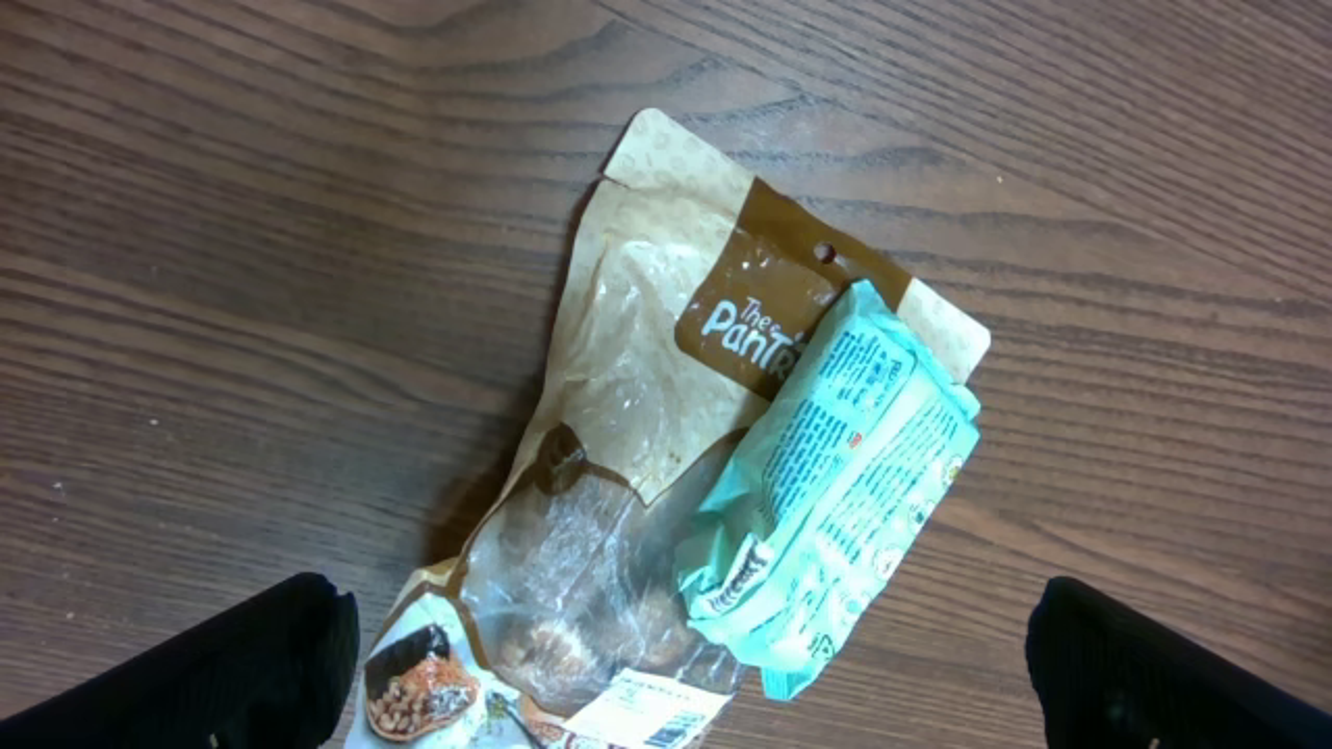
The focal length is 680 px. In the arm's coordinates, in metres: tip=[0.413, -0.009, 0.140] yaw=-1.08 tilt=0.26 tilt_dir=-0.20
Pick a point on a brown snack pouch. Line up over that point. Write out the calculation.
Brown snack pouch: pixel (538, 643)
Where the gripper would land: (602, 390)
Gap right in the picture: about -0.023 m
Gap up in the picture: about -0.085 m
Picture right, in the arm's axes = (cos(yaw), sin(yaw)) = (cos(-1.08), sin(-1.08)) = (0.471, -0.882)
Picture up, in the arm's axes = (-sin(yaw), cos(yaw)) = (0.882, 0.471)
Move = gap right * picture right + gap up * picture up = -0.023 * (0.471, -0.882) + (-0.085) * (0.882, 0.471) = (-0.086, -0.020) m
New position = tip + move = (0.413, -0.009) + (-0.086, -0.020) = (0.327, -0.029) m
Length of the move = sqrt((-0.086)^2 + (-0.020)^2) = 0.088 m
Lined up to begin with (within 0.02 m)? 0.088 >= 0.02, so no
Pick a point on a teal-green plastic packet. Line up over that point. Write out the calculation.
Teal-green plastic packet: pixel (848, 458)
Where the gripper would land: (602, 390)
Gap right in the picture: about 0.076 m
Gap up in the picture: about -0.021 m
Picture right, in the arm's axes = (cos(yaw), sin(yaw)) = (cos(-1.08), sin(-1.08)) = (0.471, -0.882)
Picture up, in the arm's axes = (-sin(yaw), cos(yaw)) = (0.882, 0.471)
Move = gap right * picture right + gap up * picture up = 0.076 * (0.471, -0.882) + (-0.021) * (0.882, 0.471) = (0.017, -0.077) m
New position = tip + move = (0.413, -0.009) + (0.017, -0.077) = (0.430, -0.086) m
Length of the move = sqrt(0.017^2 + (-0.077)^2) = 0.079 m
Lined up to begin with (within 0.02 m)? 0.079 >= 0.02, so no
